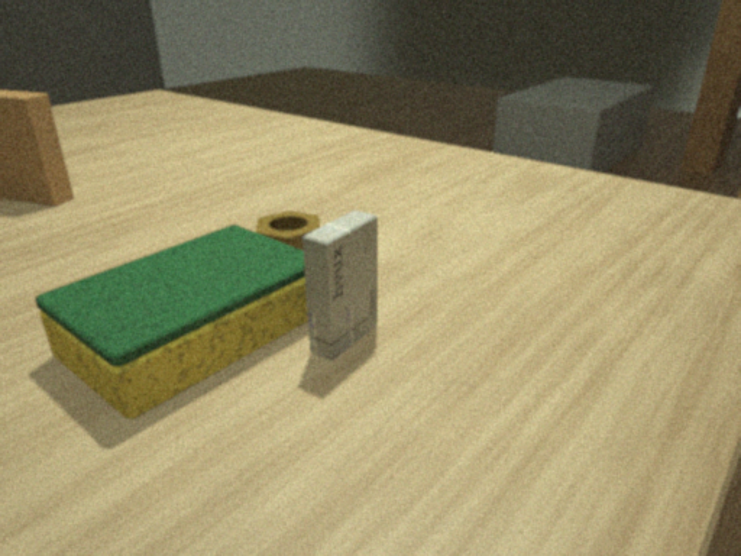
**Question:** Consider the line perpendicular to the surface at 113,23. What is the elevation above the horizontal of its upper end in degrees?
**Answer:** 0

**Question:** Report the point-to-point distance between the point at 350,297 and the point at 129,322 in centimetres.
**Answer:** 9

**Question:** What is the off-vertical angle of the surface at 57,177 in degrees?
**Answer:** 0

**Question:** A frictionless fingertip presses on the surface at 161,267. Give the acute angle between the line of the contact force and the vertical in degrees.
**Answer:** 0

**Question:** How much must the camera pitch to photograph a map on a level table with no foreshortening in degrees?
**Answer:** 62

